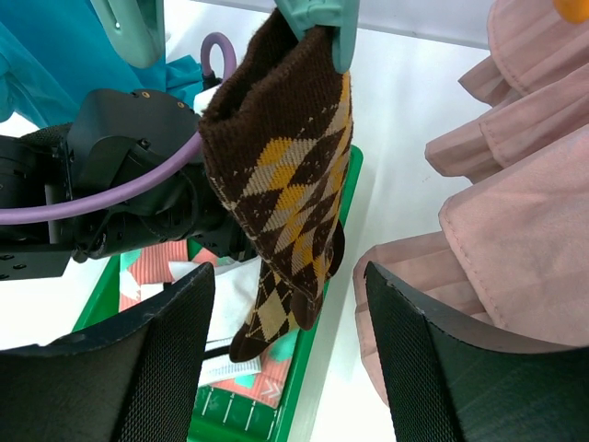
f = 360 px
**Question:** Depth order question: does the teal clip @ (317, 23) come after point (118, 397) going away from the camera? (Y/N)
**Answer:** Y

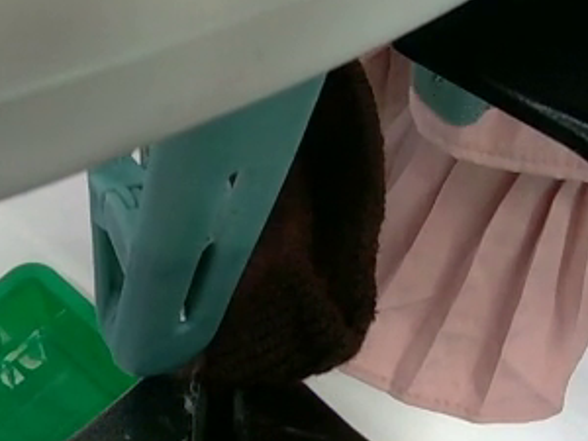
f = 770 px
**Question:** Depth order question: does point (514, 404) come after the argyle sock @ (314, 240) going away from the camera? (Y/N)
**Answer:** Y

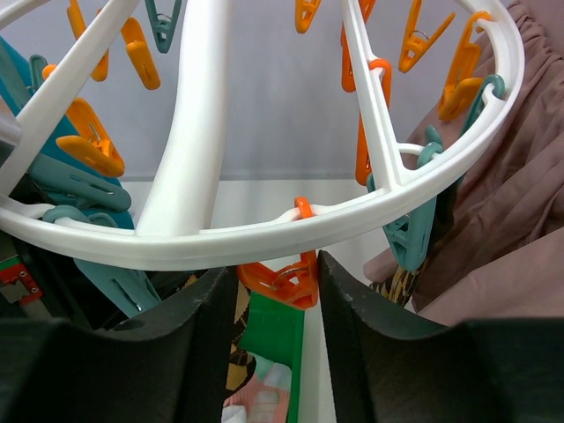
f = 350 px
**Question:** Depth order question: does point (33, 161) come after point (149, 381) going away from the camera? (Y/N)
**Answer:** Y

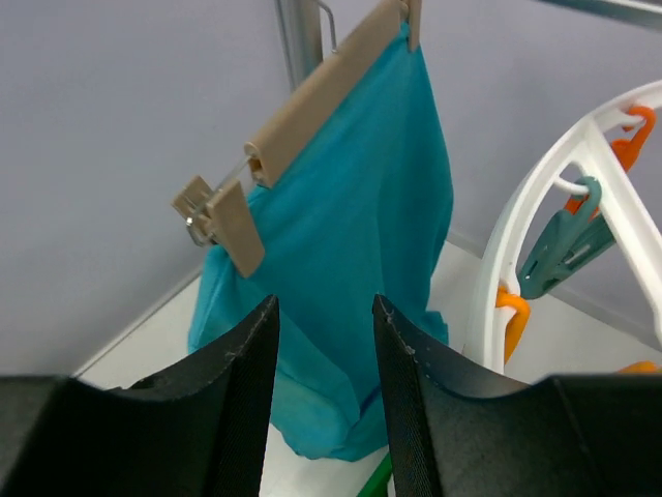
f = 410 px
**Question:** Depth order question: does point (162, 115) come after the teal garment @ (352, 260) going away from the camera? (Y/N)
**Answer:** Y

